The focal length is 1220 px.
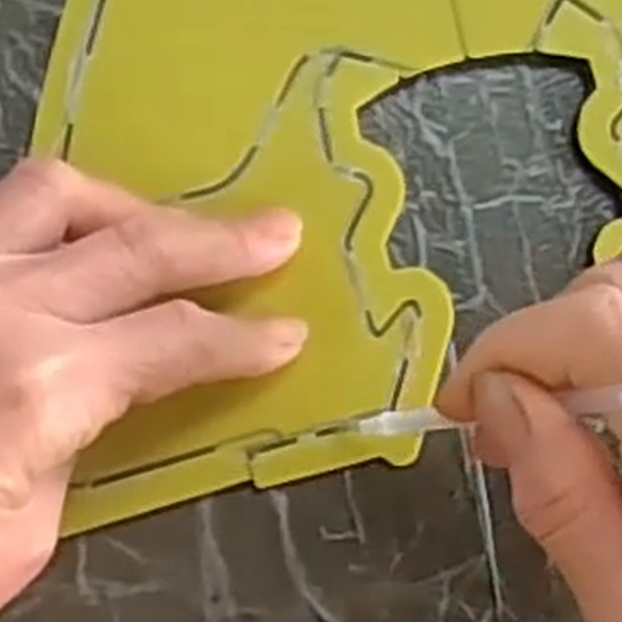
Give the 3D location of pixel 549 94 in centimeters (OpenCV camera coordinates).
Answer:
(6.5, -5.9, 32.6)

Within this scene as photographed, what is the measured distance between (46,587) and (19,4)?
0.148 m

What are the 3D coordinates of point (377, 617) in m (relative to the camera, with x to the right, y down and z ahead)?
(0.017, 0.077, 0.312)

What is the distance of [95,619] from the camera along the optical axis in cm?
30.8

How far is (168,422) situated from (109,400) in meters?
0.061

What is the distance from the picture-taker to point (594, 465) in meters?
0.237

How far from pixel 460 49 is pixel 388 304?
0.070m

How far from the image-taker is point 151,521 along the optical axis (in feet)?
1.021

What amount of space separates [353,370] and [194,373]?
0.056 m

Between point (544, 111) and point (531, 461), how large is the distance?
0.121m

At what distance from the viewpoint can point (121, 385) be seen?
0.833 feet

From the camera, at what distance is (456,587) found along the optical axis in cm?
31.3

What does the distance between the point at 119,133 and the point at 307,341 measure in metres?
0.072

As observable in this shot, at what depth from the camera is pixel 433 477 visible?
0.314 m

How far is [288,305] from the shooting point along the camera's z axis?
1.035ft

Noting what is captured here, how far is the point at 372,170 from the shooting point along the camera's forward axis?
31.6 centimetres

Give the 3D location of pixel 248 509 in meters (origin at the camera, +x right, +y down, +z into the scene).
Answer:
(-0.016, 0.050, 0.313)

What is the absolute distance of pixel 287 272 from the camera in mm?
316
